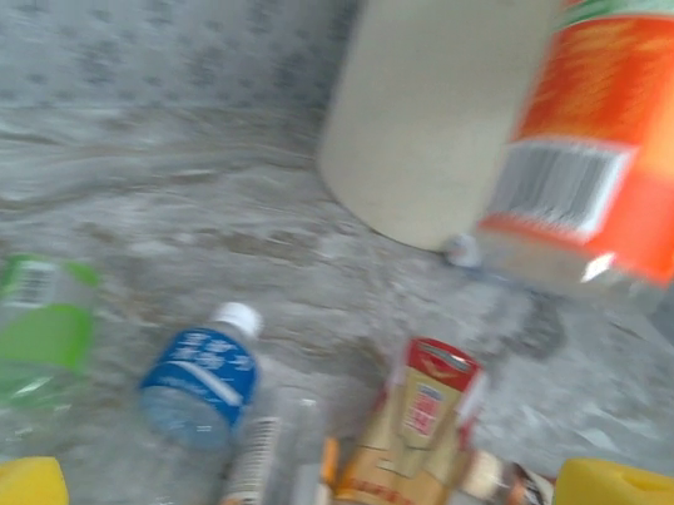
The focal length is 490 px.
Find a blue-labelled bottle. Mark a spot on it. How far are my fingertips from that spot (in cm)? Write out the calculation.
Where the fingertips would meet: pixel (308, 486), depth ≈ 9.3 cm
Blue-labelled bottle: pixel (197, 391), depth ≈ 26.5 cm
Ahead = object depth − fingertip depth = 26.5 − 9.3 = 17.2 cm
Right of the fingertips ≈ -5.8 cm
Down from the fingertips ≈ 1.3 cm
Total distance = √(ahead² + right² + down²) = √(17.2² + (-5.8)² + 1.3²) = 18.2 cm
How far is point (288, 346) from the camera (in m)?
0.385
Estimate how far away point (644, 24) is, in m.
0.131
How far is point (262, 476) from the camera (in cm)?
25.8
